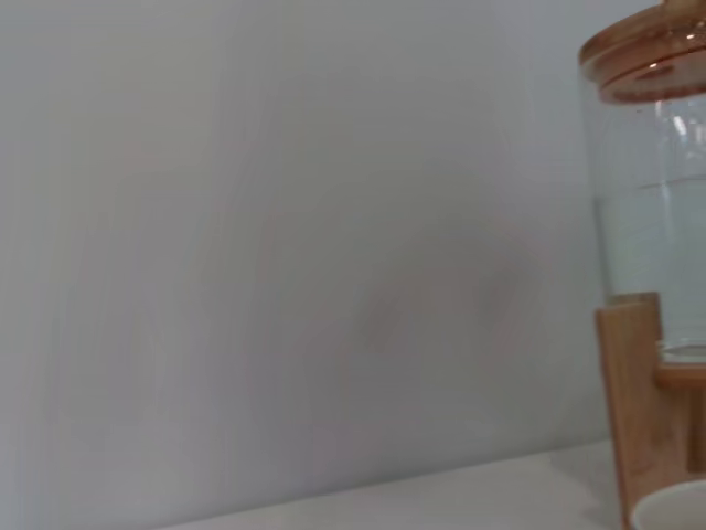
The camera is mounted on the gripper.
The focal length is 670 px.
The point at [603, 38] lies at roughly 0.436 m from the camera.
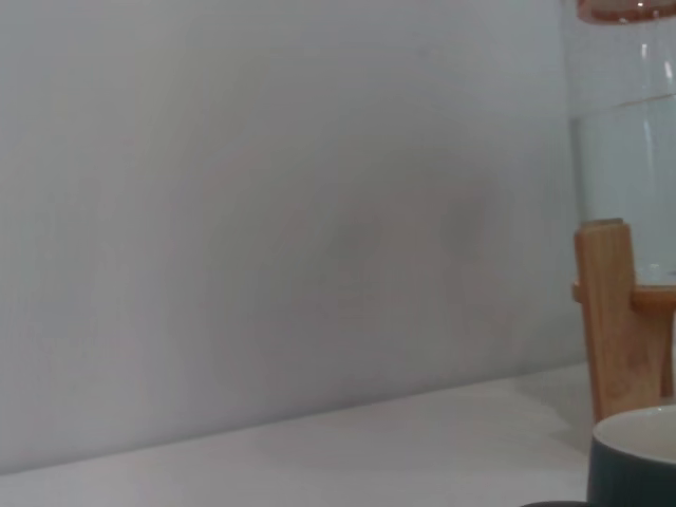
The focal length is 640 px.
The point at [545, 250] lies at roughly 0.621 m from the camera.
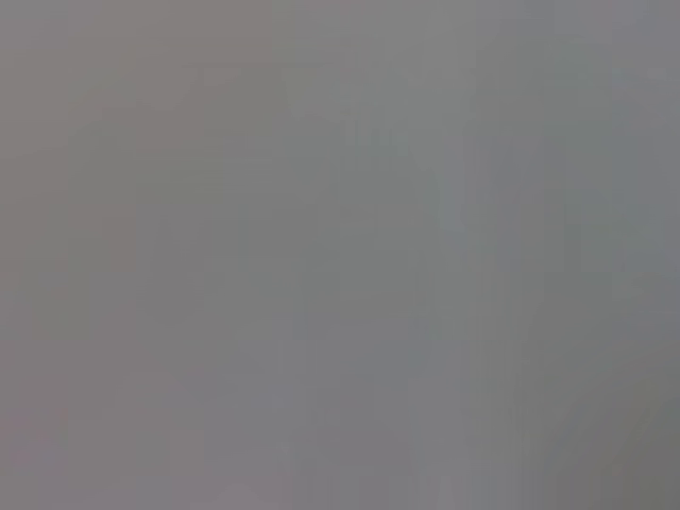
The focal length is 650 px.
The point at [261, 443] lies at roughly 0.357 m from the camera.
